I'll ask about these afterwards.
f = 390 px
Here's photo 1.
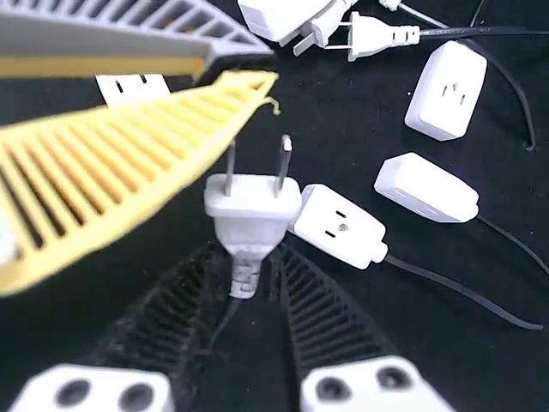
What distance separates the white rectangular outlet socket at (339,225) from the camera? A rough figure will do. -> Looks like 207 millimeters.
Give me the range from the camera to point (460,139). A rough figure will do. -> I'd estimate 237 millimeters.
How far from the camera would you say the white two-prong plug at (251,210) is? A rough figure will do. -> It's 105 millimeters away.
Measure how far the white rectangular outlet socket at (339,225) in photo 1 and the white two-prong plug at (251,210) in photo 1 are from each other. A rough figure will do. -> I get 111 millimeters.
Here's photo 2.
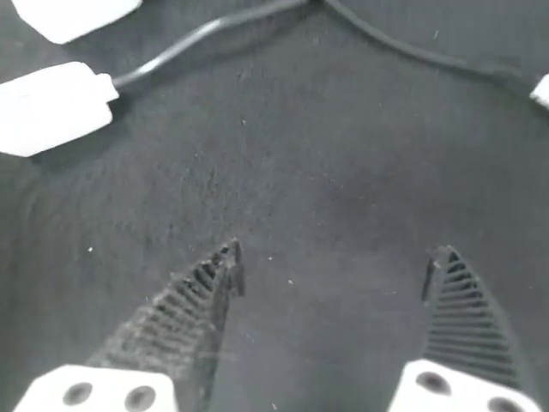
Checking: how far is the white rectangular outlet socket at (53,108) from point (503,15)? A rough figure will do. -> About 234 millimeters.
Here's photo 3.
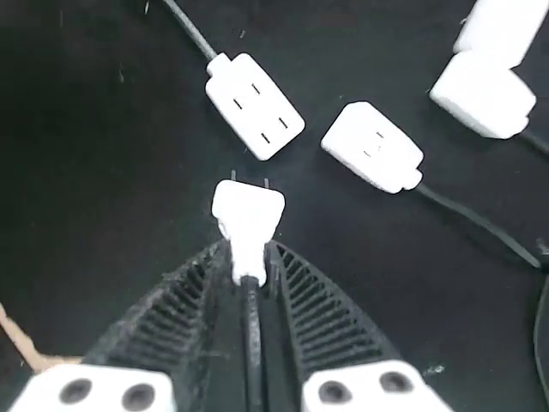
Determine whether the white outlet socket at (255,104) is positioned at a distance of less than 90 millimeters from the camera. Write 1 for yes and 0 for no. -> 0
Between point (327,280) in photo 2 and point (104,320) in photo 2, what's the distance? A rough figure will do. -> Around 119 millimeters.
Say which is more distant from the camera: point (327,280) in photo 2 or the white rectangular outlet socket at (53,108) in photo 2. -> That would be point (327,280) in photo 2.
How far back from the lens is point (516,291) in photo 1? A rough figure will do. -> 247 millimeters from the camera.
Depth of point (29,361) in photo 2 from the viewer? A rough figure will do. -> That's 203 millimeters.
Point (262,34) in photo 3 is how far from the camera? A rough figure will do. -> Around 207 millimeters.
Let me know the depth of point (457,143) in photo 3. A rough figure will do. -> I'd estimate 232 millimeters.
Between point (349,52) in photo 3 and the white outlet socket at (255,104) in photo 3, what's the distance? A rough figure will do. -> It's about 65 millimeters.
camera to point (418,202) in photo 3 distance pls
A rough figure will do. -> Approximately 235 millimeters.
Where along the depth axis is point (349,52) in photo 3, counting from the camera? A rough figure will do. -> 215 millimeters or so.
